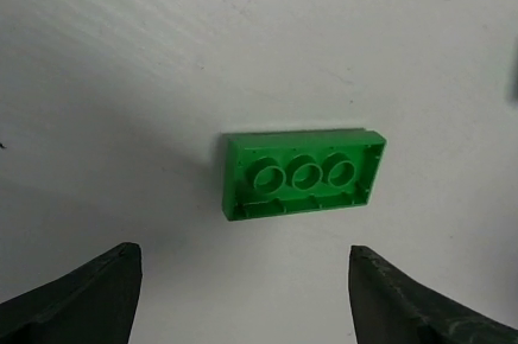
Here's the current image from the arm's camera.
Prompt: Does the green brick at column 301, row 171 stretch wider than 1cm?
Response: yes

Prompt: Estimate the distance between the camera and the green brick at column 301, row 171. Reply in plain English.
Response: From where the picture was taken, the green brick at column 301, row 171 is about 18.5cm away.

